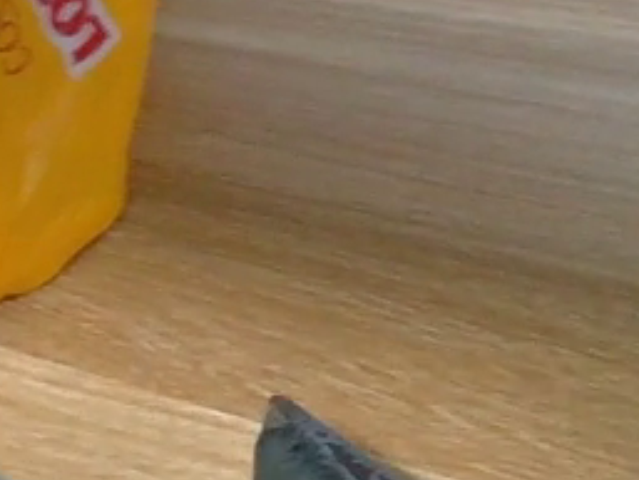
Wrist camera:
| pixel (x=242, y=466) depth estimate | 17 cm |
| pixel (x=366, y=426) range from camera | 17 cm |
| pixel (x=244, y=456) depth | 17 cm |
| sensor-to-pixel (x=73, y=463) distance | 17 cm |
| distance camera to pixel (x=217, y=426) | 17 cm |
